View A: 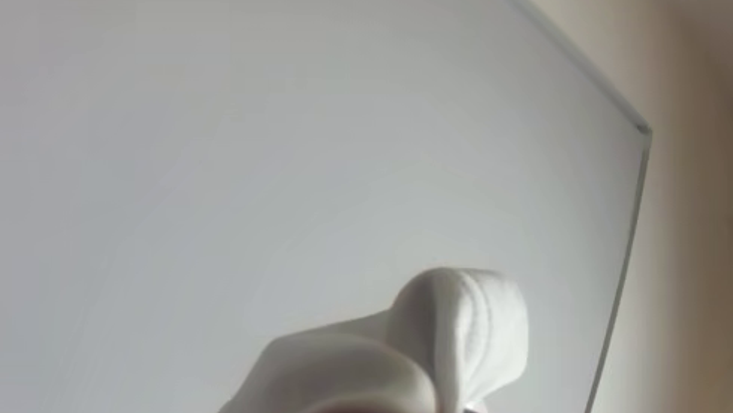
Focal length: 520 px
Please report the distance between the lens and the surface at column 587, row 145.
Looks like 95.7 cm.
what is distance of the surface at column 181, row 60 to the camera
Roughly 55.0 cm.
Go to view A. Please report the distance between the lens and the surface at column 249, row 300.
58.0 cm.
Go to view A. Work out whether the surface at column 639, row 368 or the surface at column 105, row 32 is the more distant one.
Probably the surface at column 639, row 368.
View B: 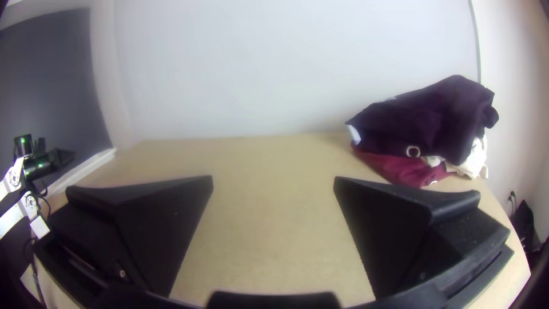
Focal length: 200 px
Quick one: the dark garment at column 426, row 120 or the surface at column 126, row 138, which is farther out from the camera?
It's the surface at column 126, row 138.
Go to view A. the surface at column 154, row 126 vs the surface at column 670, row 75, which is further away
the surface at column 670, row 75
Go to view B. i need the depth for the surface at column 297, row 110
Approximately 68.4 cm.
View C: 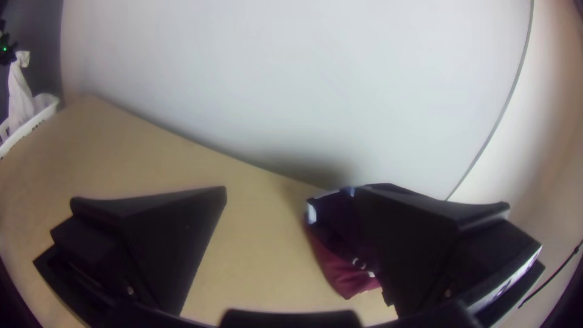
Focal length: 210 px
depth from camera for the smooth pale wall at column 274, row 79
Close to 54.0 cm.
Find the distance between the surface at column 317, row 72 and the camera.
Depth: 51.3 cm.
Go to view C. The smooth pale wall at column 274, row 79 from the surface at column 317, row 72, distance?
About 11.7 cm.
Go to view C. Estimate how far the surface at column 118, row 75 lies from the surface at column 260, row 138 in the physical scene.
Roughly 66.9 cm.
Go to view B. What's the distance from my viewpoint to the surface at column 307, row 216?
Somewhere near 26.8 cm.
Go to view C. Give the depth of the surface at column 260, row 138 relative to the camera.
Somewhere near 63.8 cm.
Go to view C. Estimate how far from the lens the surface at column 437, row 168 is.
The surface at column 437, row 168 sits about 58.3 cm away.
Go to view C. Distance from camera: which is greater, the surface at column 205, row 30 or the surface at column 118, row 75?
It would be the surface at column 118, row 75.
